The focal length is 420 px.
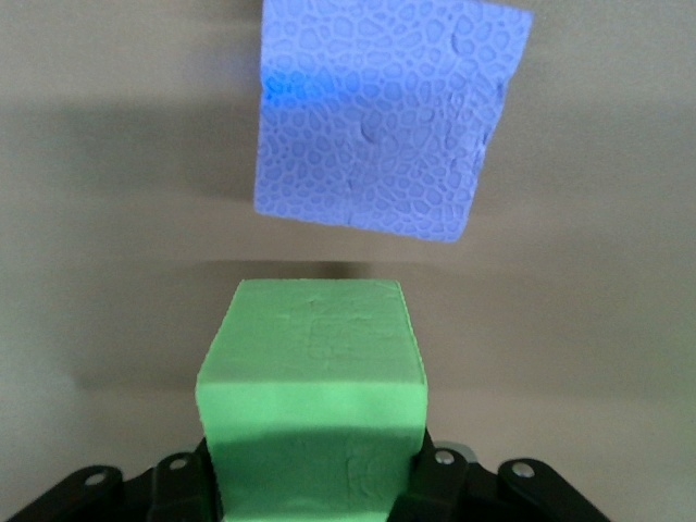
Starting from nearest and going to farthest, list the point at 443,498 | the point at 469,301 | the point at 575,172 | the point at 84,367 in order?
the point at 443,498 < the point at 575,172 < the point at 469,301 < the point at 84,367

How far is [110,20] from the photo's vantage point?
0.143 m

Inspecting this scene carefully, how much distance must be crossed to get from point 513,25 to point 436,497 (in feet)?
0.340

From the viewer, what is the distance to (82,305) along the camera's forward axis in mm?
201

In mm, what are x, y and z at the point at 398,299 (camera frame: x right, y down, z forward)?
(16, 12, 140)

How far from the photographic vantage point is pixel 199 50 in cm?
14.8

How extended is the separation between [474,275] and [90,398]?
0.215m

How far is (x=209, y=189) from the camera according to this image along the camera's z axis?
171mm

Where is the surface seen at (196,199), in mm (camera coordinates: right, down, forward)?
(-64, -26, 173)

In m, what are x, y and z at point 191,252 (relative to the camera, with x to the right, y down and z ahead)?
(-0.070, -0.004, 0.186)

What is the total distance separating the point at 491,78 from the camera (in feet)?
0.311

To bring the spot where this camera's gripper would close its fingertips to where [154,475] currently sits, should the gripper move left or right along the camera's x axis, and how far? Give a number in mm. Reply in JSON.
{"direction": "left", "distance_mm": 39}

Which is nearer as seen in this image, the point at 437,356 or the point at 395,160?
the point at 395,160

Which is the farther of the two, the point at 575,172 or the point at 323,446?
the point at 575,172

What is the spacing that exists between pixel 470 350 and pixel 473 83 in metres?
0.146

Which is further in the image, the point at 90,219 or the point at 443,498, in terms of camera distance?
the point at 90,219

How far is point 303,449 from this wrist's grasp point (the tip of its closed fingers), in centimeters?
5.8

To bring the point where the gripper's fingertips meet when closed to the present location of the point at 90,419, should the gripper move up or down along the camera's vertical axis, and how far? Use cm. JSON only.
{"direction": "down", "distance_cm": 3.0}

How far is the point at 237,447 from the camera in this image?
0.350 feet

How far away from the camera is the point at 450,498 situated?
0.091m

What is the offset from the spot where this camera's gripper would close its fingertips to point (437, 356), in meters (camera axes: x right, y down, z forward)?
(0.055, -0.013, 0.048)

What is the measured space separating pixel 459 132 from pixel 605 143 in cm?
9.6

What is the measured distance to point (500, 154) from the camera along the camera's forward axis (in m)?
0.164

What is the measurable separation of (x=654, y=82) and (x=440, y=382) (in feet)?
0.518

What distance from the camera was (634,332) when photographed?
20.4cm

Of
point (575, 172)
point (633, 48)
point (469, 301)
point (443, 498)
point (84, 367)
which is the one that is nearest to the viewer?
point (443, 498)

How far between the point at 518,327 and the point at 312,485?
5.21 inches
